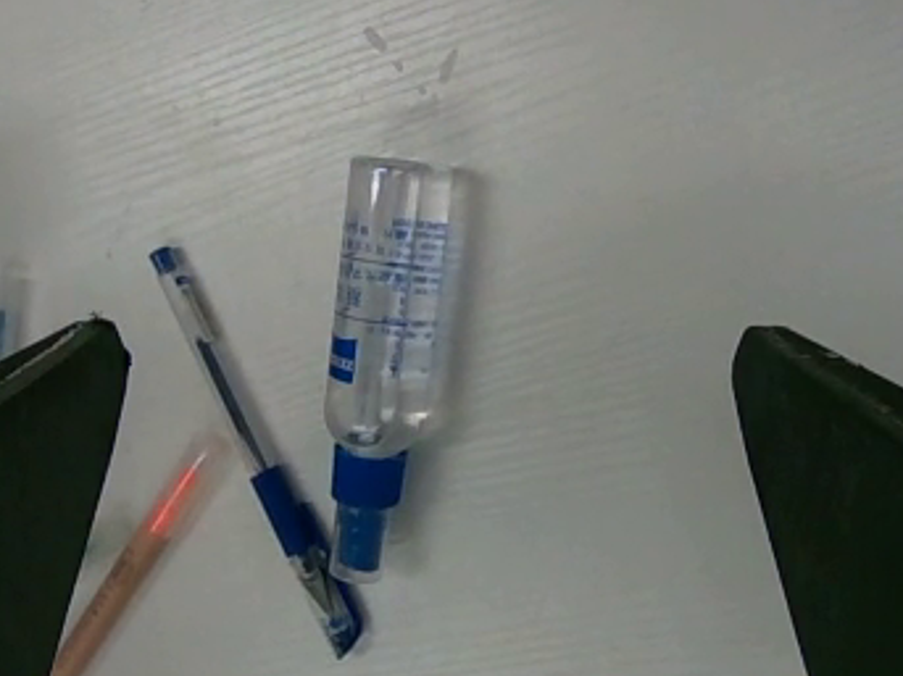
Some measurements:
Input: Packing a shelf left to right in the order shown in the photo, does the orange pen at (130,577) go in after or before the blue pen at (280,503)?
Output: before
Input: If I poke the right side of the orange pen at (130,577), as seen in the image, does it move closer to the blue pen at (280,503)?
Output: no
